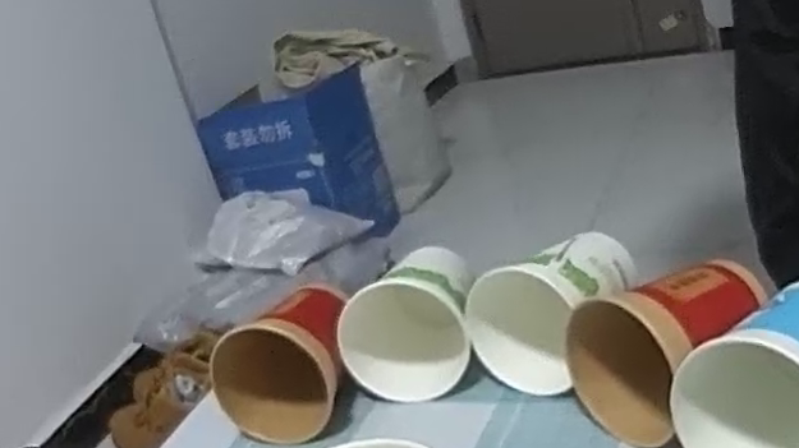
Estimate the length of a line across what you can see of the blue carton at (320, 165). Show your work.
Real span ~ 35.2 cm
Edge pixels: (222, 194), (379, 148)
Span in the image = sqrt((379 - 222)**2 + (194 - 148)**2) = 164 px
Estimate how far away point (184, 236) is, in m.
1.509
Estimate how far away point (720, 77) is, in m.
2.282
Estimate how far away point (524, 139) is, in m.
2.161
